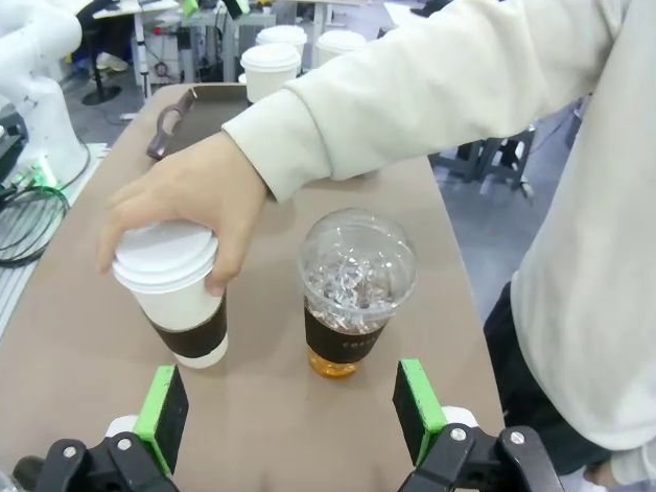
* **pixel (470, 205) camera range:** 202.1cm
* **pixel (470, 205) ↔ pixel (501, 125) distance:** 186.8cm
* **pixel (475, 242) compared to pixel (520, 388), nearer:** pixel (520, 388)
